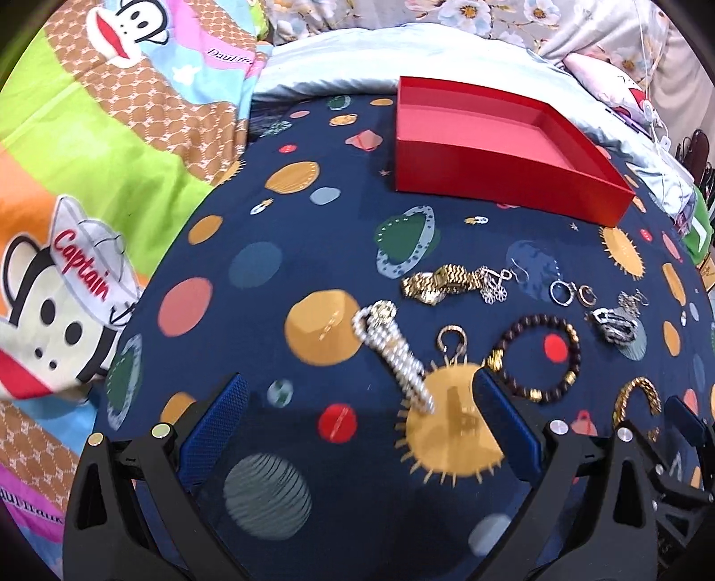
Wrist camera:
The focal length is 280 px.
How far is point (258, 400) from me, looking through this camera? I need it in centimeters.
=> 13.4
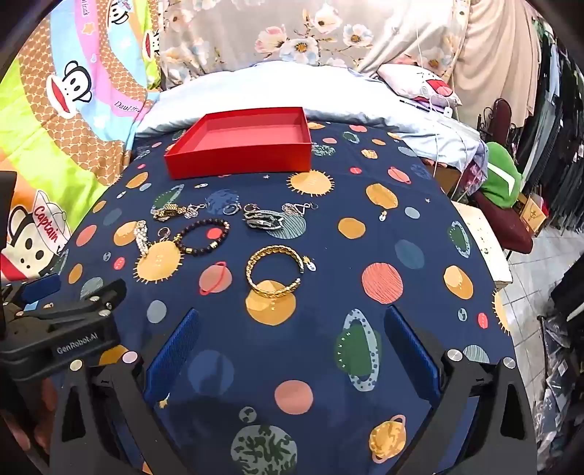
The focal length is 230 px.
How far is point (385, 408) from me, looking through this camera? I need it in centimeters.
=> 14.0
